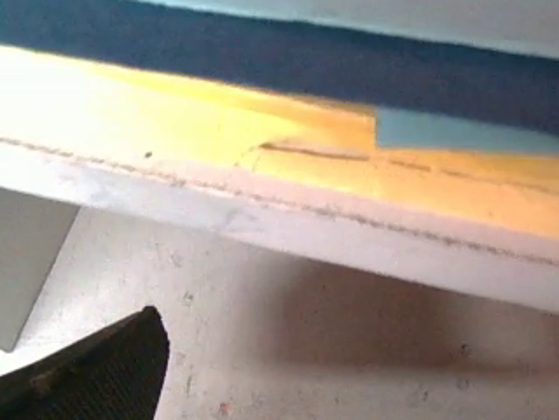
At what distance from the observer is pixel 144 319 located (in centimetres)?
14.6

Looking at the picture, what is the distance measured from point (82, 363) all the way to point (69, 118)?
0.057 metres

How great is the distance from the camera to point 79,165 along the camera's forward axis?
2.81 inches

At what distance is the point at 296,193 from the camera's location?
0.216 feet

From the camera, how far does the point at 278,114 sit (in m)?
0.068

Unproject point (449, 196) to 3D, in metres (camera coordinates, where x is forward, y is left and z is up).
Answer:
(0.061, -0.015, 0.001)

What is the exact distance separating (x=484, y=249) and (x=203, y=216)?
0.028 meters

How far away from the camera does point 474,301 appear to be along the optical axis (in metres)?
0.182

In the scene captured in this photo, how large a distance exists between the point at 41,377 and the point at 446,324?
0.352ft

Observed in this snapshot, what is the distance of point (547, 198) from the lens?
59 mm

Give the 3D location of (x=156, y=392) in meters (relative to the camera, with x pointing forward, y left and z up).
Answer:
(0.149, 0.025, -0.038)

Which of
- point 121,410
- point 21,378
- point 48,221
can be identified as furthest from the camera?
point 48,221

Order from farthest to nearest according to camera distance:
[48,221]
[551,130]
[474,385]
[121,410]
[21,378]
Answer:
[48,221] → [474,385] → [121,410] → [21,378] → [551,130]

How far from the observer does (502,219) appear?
60 millimetres

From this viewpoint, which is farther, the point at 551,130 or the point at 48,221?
the point at 48,221

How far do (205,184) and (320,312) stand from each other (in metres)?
0.124

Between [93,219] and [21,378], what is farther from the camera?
[93,219]

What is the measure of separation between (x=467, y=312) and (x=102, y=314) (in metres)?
0.099

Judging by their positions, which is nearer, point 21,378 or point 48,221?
point 21,378

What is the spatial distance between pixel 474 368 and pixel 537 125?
13.0cm

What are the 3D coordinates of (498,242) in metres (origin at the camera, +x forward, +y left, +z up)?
(0.060, -0.020, -0.003)

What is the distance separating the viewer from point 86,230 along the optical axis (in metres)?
0.209

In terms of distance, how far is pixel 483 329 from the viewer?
0.585 feet
